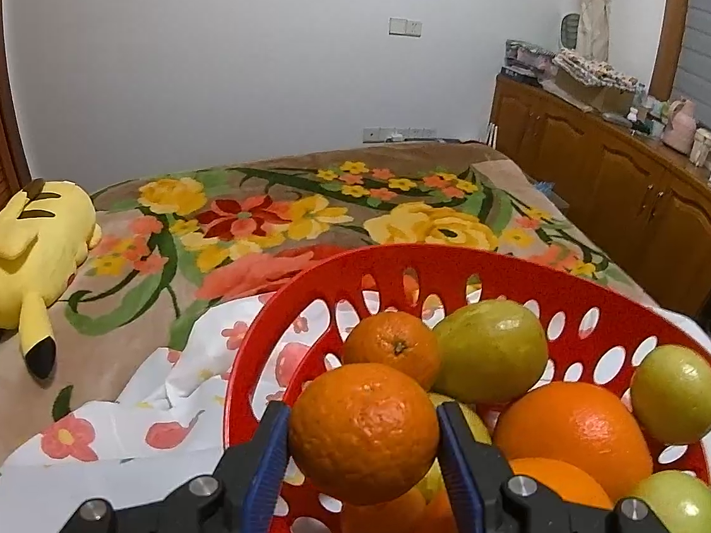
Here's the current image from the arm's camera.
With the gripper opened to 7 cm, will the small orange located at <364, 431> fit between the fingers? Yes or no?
yes

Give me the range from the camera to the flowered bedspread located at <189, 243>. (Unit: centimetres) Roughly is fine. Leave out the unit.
83

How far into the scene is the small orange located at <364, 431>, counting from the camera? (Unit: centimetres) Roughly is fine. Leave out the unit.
10

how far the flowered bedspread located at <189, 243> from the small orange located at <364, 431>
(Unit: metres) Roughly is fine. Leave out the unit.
0.86

